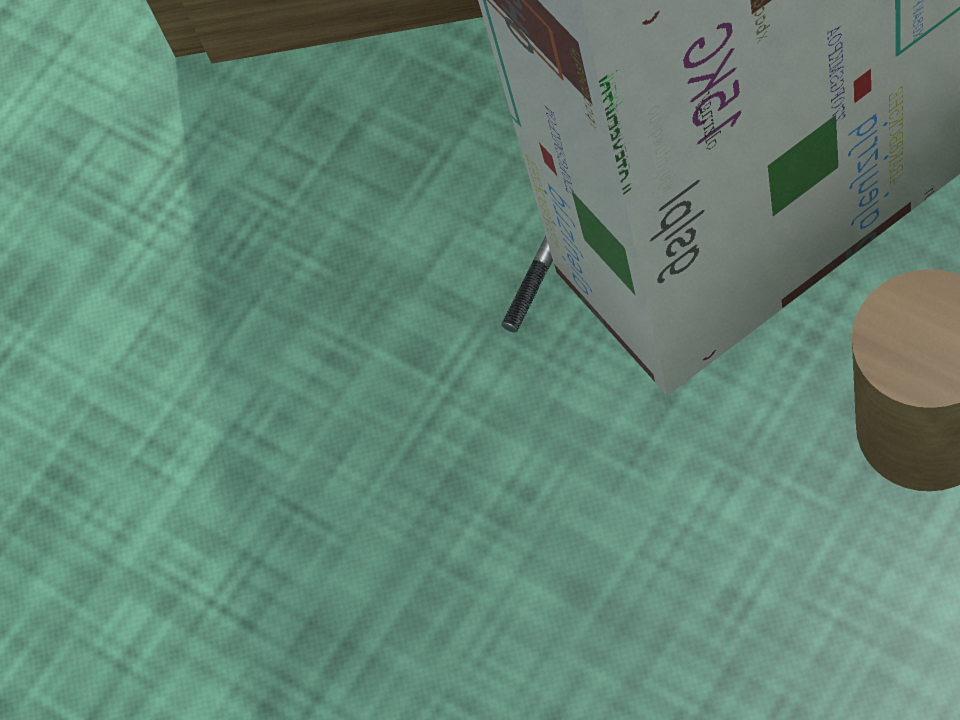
Query: Please report the distance between the lens and the surface at [659, 483]. Give it in mm. A rough figure will do. Use a full sentence.
Result: Judging by eye, the surface at [659, 483] is 489 mm from the camera.
Query: Depth order question: does the surface at [777, 637] come after the surface at [562, 1] going away from the camera? Return a boolean.
Result: True
Query: the depth at the surface at [642, 405] (mm)? A rough figure will do. Use a full sentence.
Result: Looking through the camera, the surface at [642, 405] is about 498 mm away.
Query: What's the straight distance from the surface at [777, 637] over to the surface at [562, 1] (mm)? A rough figure will do. Use a full sentence.
Result: The straight-line distance between the surface at [777, 637] and the surface at [562, 1] is 155 mm.
Query: The surface at [852, 421] and the surface at [659, 483]: distance (mm)? A rough figure will do. Use a full sentence.
Result: The distance of the surface at [852, 421] from the surface at [659, 483] is about 42 mm.
